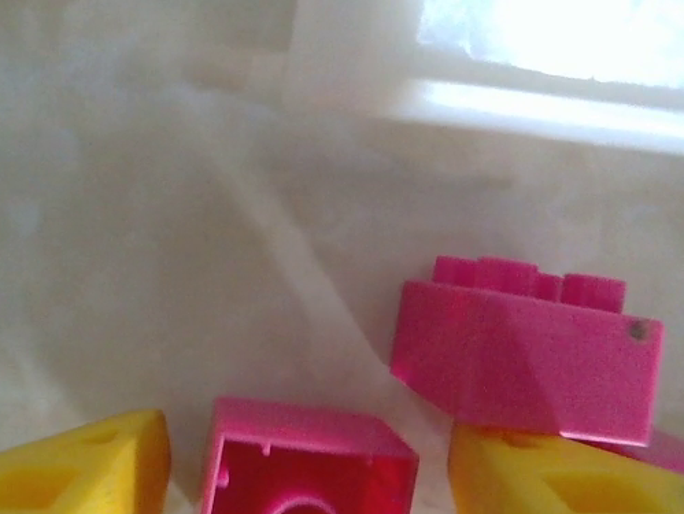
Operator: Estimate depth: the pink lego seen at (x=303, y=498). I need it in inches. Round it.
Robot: 3 in
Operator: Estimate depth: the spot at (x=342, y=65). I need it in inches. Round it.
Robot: 3 in
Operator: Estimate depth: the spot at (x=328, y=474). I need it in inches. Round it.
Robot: 3 in
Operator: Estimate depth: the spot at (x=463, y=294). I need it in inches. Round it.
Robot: 3 in
